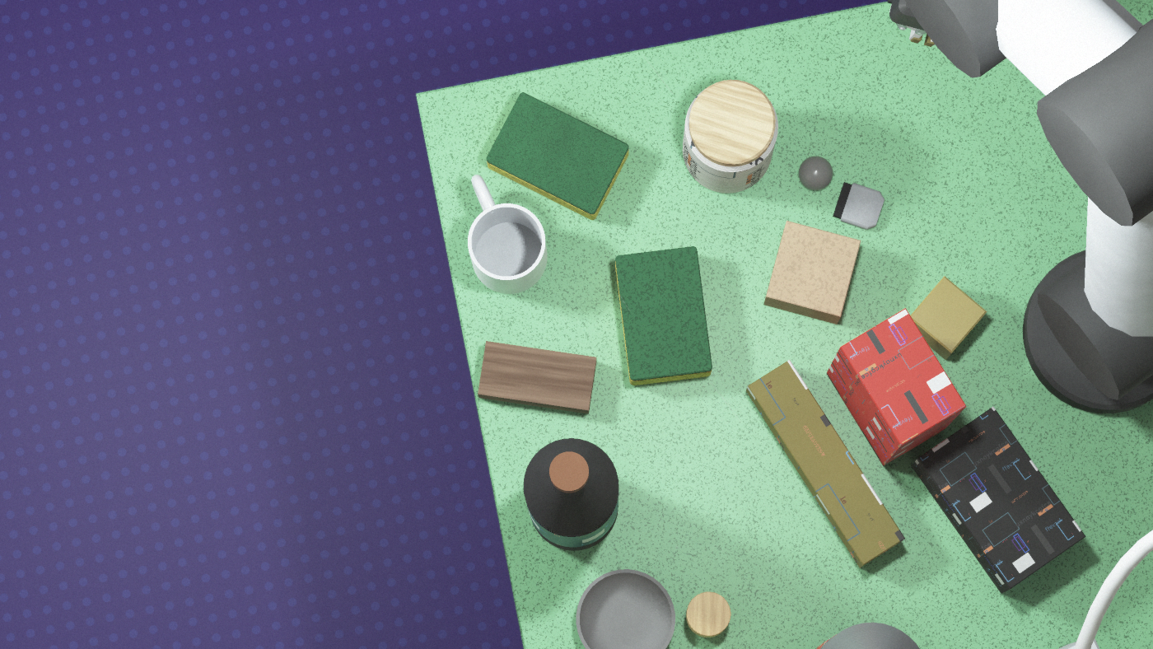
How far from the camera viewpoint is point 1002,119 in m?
2.661

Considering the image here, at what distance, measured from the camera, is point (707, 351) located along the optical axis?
2596mm

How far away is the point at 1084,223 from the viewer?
2.647 m

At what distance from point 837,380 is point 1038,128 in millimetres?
291

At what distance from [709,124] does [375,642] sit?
1.093 meters

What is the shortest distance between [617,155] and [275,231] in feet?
3.160

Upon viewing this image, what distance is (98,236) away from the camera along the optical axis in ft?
11.524

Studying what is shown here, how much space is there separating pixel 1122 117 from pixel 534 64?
1.551 meters

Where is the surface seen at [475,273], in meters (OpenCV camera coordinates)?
(-0.087, -0.044, 2.643)

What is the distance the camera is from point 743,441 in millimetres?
2623

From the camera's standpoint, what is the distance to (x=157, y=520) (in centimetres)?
346.4

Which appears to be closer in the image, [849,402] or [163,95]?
[849,402]

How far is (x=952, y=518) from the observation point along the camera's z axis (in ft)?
8.489

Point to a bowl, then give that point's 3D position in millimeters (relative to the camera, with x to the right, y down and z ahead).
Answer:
(625, 612), at (42, 244, 2598)

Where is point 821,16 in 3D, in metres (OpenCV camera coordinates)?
(0.214, -0.269, 2.677)

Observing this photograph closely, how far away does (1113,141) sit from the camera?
6.719 feet

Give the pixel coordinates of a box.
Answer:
[824,464]

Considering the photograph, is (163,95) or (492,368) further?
(163,95)
